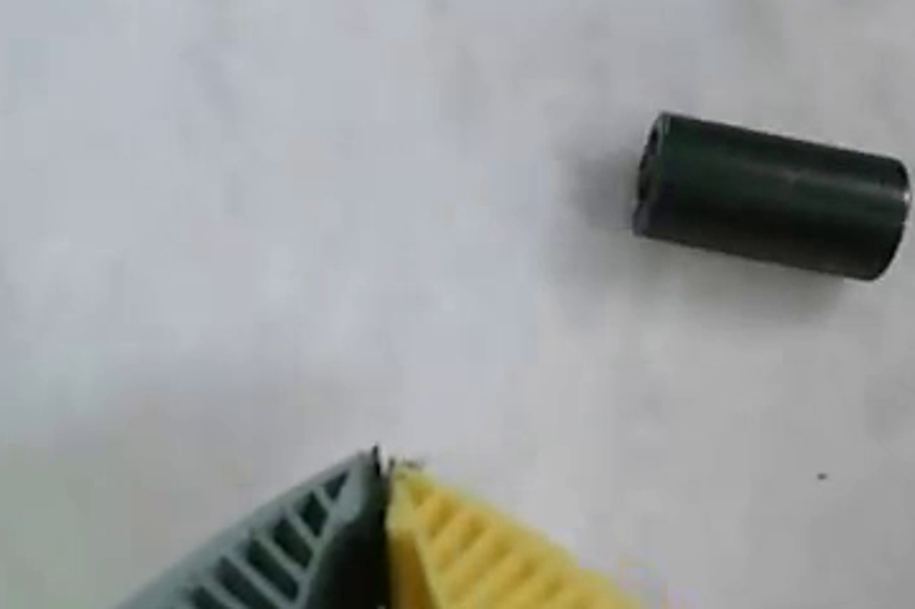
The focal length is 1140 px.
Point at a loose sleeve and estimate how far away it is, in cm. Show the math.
Position in the image: (768, 194)
Edges: (760, 259), (784, 137)
Size in the image = sqrt((784 - 760)^2 + (259 - 137)^2) = 124 px
Real size: about 1.7 cm
Depth = focal length * real size / size in the image = 1140 * 1.7 / 124 = 15.6 cm
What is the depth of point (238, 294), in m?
0.16
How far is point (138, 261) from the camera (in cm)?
15.7
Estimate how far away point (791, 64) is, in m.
0.17
